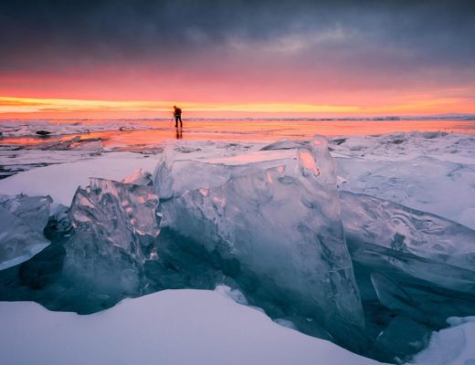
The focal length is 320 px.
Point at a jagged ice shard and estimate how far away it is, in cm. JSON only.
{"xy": [270, 229], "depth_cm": 147.3}
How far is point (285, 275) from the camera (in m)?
1.38
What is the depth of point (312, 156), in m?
1.59
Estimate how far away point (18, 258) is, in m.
1.69
